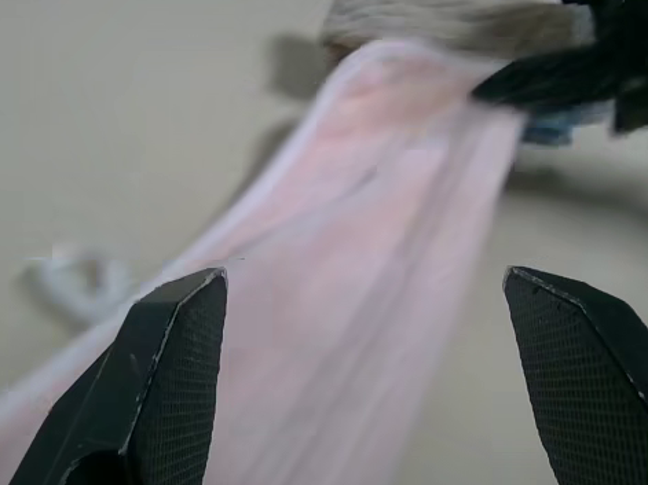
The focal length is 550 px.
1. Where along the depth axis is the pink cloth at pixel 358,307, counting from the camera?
19.9 centimeters.
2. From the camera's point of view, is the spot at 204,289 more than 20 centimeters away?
no
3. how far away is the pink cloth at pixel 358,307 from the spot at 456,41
About 21.7 centimeters apart.
